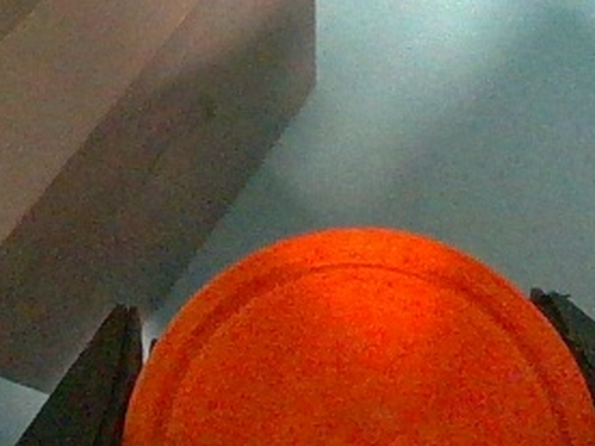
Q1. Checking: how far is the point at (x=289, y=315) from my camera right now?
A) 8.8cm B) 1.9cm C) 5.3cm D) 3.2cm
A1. A

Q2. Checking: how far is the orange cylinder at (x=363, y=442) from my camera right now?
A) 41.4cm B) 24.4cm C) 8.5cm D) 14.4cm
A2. C

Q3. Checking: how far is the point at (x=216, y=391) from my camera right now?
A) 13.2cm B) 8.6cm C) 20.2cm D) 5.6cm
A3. B

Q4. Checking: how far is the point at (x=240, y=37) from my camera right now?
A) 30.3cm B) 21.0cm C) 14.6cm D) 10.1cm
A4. C

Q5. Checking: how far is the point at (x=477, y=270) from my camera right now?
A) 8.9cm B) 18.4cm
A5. A

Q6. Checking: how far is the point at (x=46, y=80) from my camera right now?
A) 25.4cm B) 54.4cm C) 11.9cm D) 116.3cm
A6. C

